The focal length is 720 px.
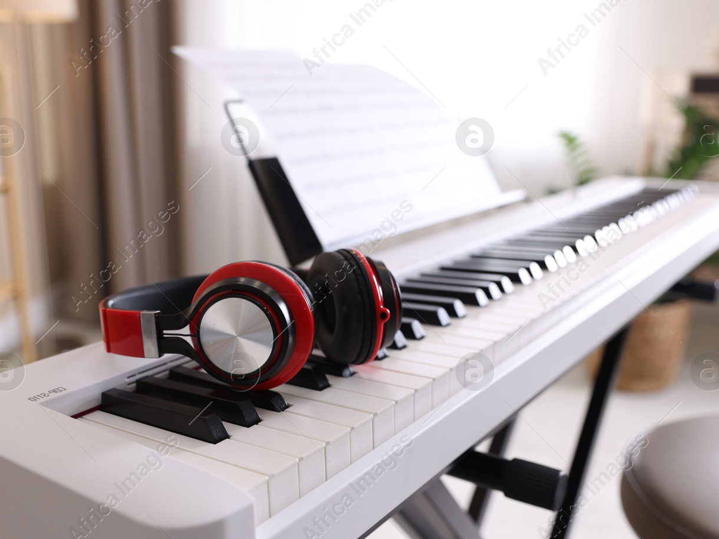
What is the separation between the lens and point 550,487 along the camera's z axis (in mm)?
785

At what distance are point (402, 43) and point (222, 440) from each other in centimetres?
274

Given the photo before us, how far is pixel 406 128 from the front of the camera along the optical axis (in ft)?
3.77

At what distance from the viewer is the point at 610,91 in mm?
3169

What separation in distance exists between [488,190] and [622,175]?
86.9 inches

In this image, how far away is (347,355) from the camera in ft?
2.10

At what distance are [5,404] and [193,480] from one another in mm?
198

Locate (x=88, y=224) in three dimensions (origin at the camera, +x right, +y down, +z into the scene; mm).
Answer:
(-1263, -211, 3373)

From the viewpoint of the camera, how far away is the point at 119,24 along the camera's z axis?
3137 millimetres

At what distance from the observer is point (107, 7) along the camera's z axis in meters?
3.10

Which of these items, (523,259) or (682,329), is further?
(682,329)

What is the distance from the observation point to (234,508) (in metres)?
0.44

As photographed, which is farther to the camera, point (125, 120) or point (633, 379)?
point (125, 120)

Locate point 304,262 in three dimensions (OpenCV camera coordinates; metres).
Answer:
(-0.08, -0.01, 1.01)

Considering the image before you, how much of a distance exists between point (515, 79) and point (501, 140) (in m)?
0.27

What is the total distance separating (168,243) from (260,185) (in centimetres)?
253

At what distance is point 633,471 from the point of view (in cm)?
102

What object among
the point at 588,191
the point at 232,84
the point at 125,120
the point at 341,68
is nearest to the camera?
the point at 232,84

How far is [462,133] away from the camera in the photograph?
1283mm

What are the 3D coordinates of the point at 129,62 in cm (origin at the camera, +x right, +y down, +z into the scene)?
(-101, -91, 315)

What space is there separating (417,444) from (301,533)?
0.15 meters

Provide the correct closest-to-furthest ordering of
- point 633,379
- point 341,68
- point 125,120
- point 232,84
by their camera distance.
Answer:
point 232,84 < point 341,68 < point 633,379 < point 125,120
